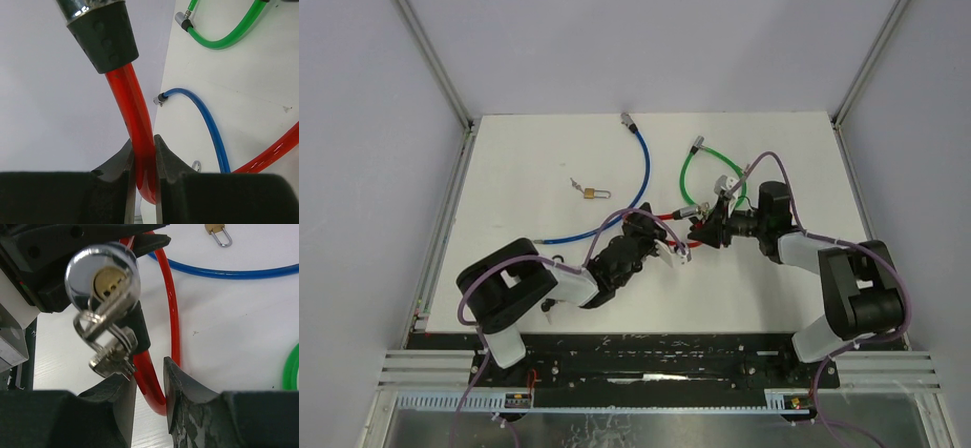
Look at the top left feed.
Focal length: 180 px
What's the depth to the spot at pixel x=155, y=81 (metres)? Estimated at 0.579m.
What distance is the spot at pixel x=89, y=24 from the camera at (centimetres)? Its depth is about 6.3cm.
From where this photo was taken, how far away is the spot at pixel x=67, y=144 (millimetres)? That's 583mm.
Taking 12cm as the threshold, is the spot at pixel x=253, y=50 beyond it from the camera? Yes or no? Yes.
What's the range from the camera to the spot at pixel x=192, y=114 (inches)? It's about 14.2in away.
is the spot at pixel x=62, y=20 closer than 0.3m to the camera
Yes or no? No.
